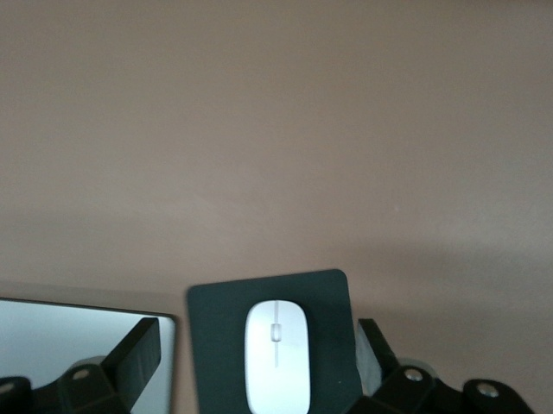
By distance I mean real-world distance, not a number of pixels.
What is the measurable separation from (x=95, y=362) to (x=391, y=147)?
0.965 ft

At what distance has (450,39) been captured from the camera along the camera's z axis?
325 mm

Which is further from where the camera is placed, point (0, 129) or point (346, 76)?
point (0, 129)

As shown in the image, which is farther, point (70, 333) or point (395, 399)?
point (70, 333)

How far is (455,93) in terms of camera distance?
1.054ft

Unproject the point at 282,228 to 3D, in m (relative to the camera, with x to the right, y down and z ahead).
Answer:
(0.003, 0.018, 0.330)

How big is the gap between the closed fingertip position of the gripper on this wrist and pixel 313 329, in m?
0.17

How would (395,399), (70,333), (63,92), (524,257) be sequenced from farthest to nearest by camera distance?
(63,92)
(70,333)
(524,257)
(395,399)

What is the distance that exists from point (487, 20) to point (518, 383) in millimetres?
341

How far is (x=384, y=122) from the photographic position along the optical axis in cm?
32.7

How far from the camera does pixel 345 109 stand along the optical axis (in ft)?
1.09

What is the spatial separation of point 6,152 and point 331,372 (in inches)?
16.51

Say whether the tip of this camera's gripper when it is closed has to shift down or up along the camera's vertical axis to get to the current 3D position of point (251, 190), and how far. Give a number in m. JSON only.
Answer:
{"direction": "up", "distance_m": 0.083}

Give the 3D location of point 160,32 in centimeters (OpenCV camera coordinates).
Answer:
(-12.9, -19.4, 36.0)

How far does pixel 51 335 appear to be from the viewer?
340 mm

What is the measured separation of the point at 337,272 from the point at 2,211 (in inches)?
14.52

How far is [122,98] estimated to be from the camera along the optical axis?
1.179 ft

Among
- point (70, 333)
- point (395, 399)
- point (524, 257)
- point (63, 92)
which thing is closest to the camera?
point (395, 399)

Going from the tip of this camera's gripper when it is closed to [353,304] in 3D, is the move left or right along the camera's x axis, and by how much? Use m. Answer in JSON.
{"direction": "right", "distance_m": 0.081}

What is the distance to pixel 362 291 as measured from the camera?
12.52 inches

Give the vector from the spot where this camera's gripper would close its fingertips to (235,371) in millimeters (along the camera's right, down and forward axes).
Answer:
(-32, 95, 162)

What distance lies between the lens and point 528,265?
304mm

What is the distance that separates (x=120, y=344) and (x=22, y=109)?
1.227ft

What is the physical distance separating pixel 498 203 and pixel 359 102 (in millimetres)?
162

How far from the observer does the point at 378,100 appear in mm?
329

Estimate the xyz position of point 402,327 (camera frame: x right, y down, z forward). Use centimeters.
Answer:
(11.5, 10.9, 31.2)

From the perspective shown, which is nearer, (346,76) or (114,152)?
(346,76)
